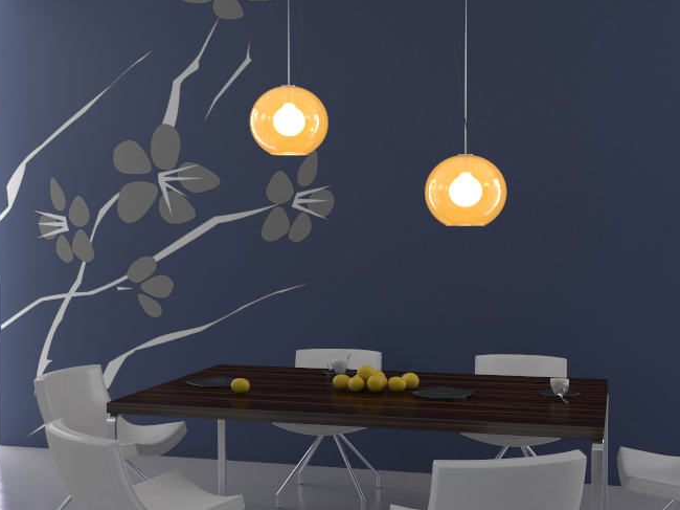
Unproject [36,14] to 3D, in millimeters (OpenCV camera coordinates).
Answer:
(-2052, -1627, 6412)

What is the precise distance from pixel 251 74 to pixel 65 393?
7.78 ft

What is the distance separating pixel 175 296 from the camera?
617 centimetres

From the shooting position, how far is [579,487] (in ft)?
9.56

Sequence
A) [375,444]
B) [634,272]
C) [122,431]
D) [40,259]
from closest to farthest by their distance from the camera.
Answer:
[122,431]
[634,272]
[375,444]
[40,259]

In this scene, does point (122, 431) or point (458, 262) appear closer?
point (122, 431)

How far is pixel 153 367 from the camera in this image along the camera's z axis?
6.23 meters

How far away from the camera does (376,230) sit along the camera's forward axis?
5752 mm

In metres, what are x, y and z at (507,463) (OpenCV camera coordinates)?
(0.51, 0.64, 2.80)

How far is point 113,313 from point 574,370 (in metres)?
3.05

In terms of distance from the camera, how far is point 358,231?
5.79 meters

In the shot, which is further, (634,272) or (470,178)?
(634,272)

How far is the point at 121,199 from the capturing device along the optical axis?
627 centimetres

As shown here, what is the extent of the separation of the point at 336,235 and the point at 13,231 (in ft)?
7.65

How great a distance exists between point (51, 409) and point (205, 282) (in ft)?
5.88

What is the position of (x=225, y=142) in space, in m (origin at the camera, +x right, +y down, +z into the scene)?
(-0.74, -0.72, 6.03)

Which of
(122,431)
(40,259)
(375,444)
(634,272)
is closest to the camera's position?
(122,431)

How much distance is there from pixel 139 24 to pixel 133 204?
1181 mm

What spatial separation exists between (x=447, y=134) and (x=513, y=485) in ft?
10.4

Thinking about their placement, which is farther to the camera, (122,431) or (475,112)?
(475,112)

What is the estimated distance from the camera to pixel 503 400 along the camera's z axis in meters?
3.91

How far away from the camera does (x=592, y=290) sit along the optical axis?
17.6 feet

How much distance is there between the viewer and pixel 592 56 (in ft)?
17.5
